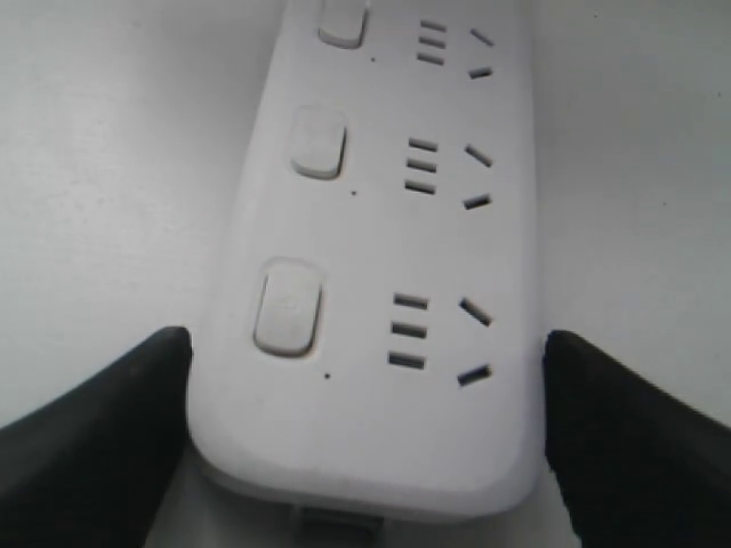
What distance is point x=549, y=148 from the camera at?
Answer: 164 mm
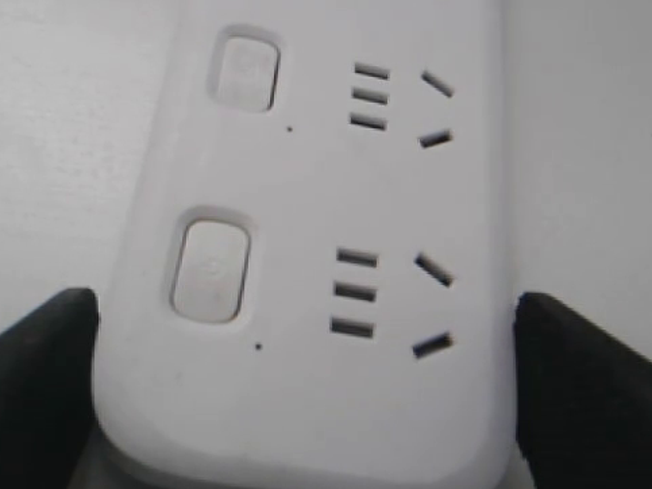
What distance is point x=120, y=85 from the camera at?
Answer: 141 mm
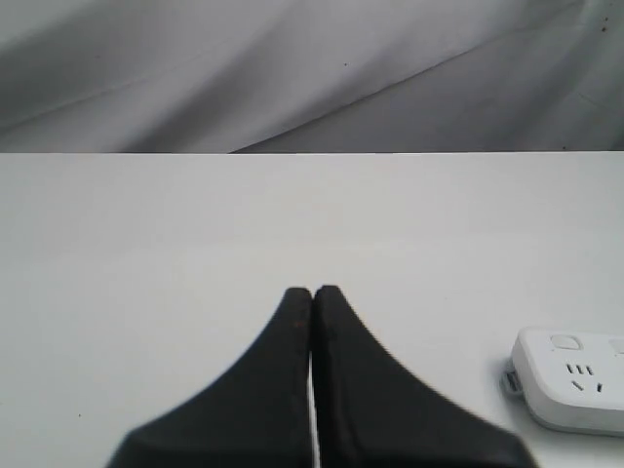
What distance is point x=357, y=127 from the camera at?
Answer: 1031 mm
